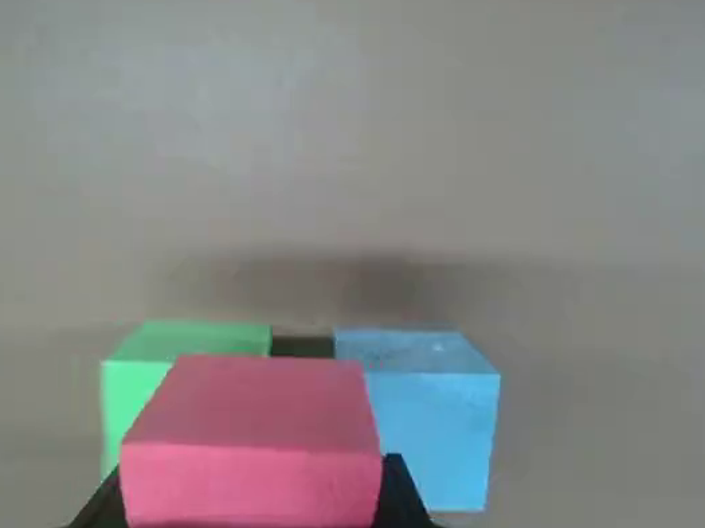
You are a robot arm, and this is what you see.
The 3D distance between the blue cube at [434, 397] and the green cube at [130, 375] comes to 121 mm.
